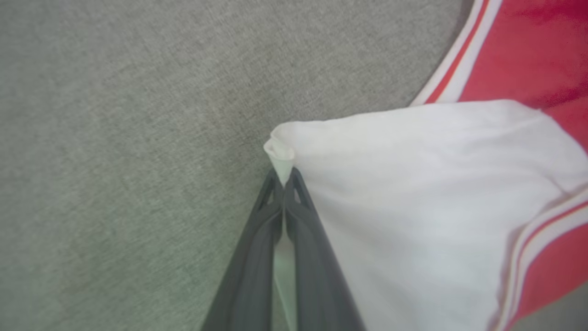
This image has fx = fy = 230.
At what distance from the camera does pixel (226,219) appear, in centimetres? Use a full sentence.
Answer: In camera coordinates, pixel (226,219) has a depth of 9.7 cm.
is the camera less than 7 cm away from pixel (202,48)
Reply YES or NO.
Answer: NO
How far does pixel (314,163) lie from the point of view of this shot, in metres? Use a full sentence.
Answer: The distance from the camera to pixel (314,163) is 0.095 m.
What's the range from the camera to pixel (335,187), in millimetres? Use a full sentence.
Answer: In camera coordinates, pixel (335,187) has a depth of 93 mm.
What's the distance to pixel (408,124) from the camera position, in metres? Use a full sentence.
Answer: In this image, the depth of pixel (408,124) is roughly 0.099 m.
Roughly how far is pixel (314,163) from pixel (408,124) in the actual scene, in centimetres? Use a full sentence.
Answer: The straight-line distance between pixel (314,163) and pixel (408,124) is 4.6 cm.
